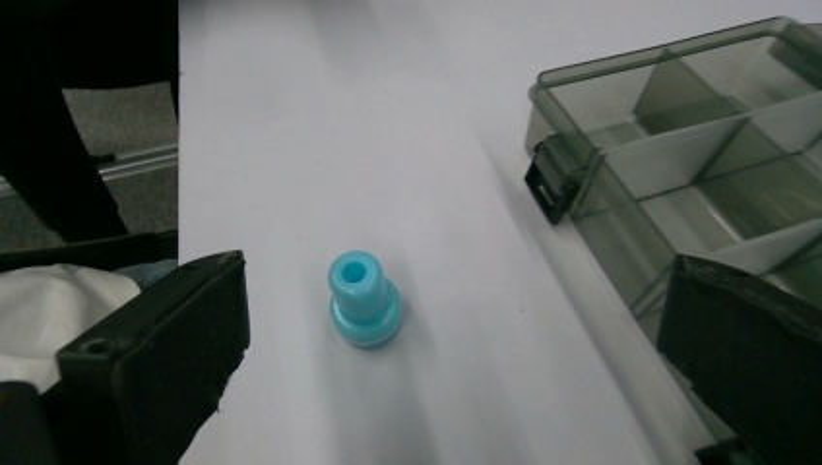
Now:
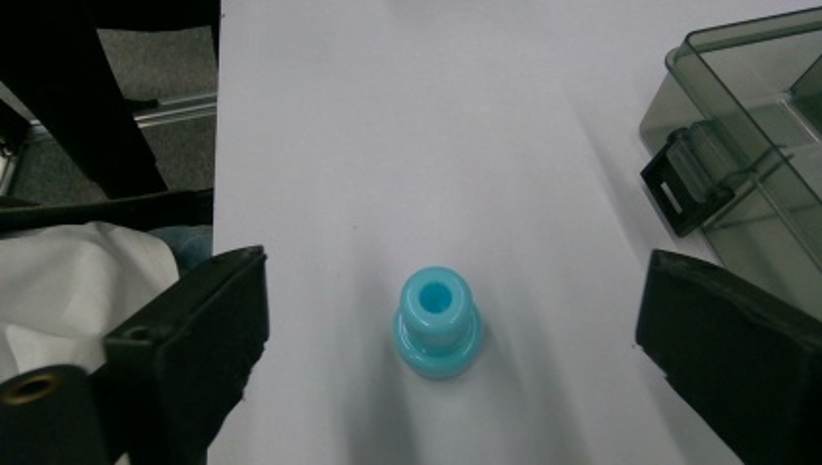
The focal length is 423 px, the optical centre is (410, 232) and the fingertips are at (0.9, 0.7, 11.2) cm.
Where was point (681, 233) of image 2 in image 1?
[554, 221]
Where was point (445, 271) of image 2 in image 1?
[363, 253]
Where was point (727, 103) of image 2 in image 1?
[567, 121]
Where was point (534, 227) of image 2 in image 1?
[444, 226]
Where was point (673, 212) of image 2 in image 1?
[548, 206]
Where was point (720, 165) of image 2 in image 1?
[567, 166]
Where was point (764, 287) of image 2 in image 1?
[618, 262]
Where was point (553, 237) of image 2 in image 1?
[459, 232]
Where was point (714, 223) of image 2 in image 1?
[577, 213]
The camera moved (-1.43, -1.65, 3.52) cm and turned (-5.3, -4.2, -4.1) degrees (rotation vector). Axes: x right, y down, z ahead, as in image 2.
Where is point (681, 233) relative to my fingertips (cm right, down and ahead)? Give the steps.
In image 1: (554, 221)
Lens distortion: small
With the camera's turn undone = (554, 221) rotated by (5.3, 4.2, 4.1) degrees = (592, 193)
Parallax in x = 592 - 681 = -89 px
Pixels from centre = 592 - 410 = 182 px
Depth = (focal length * move right - pixels from centre * move ahead) / parallax = (423 * (-1.43) - 182 * 3.52) / (-89) = (-604.89 - 640.64) / (-89) = -1245.53 / (-89) = 14.0 cm
Right of the camera = (x - centre x) * depth / focal length = (681 - 410) * 14.0 / 423 = 9.0 cm
Down from the camera = (y - centre y) * depth / focal length = (233 - 232) * 14.0 / 423 = 0.0 cm
From the fingertips = (right, down, depth) - fingertips = (9.0, 0.0, 14.0) - (0.9, 0.7, 11.2) = (8.1, -0.7, 2.8) cm
Between the fingers? no
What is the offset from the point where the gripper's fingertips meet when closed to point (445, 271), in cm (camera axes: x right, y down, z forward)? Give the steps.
In image 1: (363, 253)
Lens distortion: small
With the camera's turn undone = (363, 253) rotated by (5.3, 4.2, 4.1) degrees = (394, 212)
Parallax in y = 212 - 271 = -59 px
Pixels from centre = 212 - 232 = -20 px
Depth = (focal length * move down - pixels from centre * move ahead) / parallax = (423 * (-1.65) - (-20) * 3.52) / (-59) = (-697.95 - (-70.4)) / (-59) = -627.55 / (-59) = 10.6 cm
Right of the camera = (x - centre x) * depth / focal length = (445 - 410) * 10.6 / 423 = 0.9 cm
Down from the camera = (y - centre y) * depth / focal length = (271 - 232) * 10.6 / 423 = 1.0 cm
From the fingertips = (right, down, depth) - fingertips = (0.9, 1.0, 10.6) - (0.9, 0.7, 11.2) = (0.0, 0.3, -0.6) cm
Between the fingers? yes
